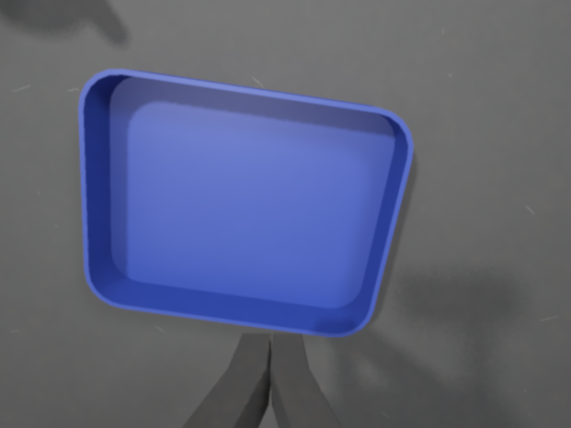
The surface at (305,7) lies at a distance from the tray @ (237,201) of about 0.10 meters.
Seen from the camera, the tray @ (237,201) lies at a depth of 0.21 meters.
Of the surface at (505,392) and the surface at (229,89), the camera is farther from the surface at (505,392).
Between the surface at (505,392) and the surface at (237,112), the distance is 0.25 meters.
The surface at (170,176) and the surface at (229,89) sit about 0.07 meters from each other.
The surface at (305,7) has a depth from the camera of 0.18 meters.
